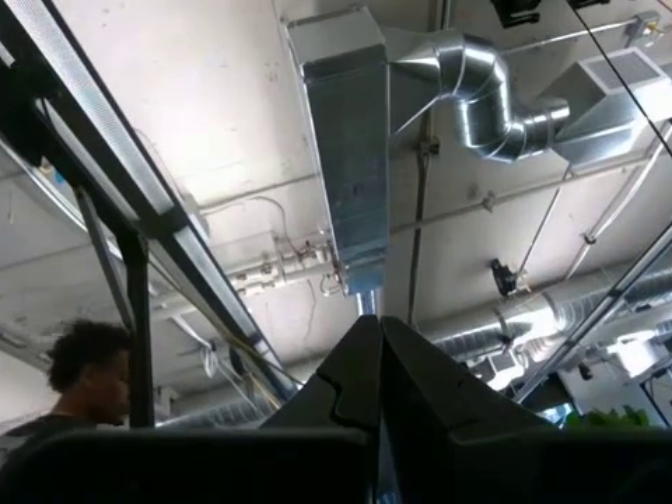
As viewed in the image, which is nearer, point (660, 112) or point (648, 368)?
point (660, 112)

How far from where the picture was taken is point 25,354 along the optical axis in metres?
3.664

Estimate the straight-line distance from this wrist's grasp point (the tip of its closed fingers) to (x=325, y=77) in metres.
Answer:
2.230

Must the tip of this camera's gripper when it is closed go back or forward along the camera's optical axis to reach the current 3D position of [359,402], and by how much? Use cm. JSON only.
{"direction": "back", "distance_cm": 4.4}

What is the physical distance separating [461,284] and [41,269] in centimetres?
378.3

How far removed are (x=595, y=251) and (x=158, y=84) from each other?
14.767ft

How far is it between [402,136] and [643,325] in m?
4.616

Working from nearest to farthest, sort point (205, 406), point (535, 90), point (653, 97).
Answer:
point (653, 97) < point (535, 90) < point (205, 406)

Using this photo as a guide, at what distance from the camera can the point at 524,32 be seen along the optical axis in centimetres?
267.6

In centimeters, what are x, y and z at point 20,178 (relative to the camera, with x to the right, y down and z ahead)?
(-181.8, -42.3, 263.0)

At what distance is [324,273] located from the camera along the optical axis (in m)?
4.013

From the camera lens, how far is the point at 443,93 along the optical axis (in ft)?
8.185

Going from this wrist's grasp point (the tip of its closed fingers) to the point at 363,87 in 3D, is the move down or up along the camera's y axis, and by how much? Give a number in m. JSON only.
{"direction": "up", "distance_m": 0.835}

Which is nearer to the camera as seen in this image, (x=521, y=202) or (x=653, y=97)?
(x=653, y=97)

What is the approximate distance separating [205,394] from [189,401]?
7.12 inches

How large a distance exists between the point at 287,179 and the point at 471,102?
1.266 metres

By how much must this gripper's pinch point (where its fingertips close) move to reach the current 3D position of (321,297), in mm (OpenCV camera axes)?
(-150, 413, 4232)

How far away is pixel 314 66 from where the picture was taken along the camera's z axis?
211.0cm

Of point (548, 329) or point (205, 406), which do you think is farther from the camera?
point (548, 329)

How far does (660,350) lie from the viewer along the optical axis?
617.9 cm

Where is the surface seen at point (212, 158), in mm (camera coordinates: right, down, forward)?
(-764, -573, 2831)

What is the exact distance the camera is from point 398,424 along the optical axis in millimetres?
86

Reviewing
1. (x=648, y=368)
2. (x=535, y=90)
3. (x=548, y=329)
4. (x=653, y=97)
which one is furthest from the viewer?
(x=648, y=368)

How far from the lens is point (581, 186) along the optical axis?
151.99 inches

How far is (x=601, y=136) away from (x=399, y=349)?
11.167 ft

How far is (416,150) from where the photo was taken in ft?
10.672

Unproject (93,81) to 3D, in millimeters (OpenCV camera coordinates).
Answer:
(-701, -491, 1320)
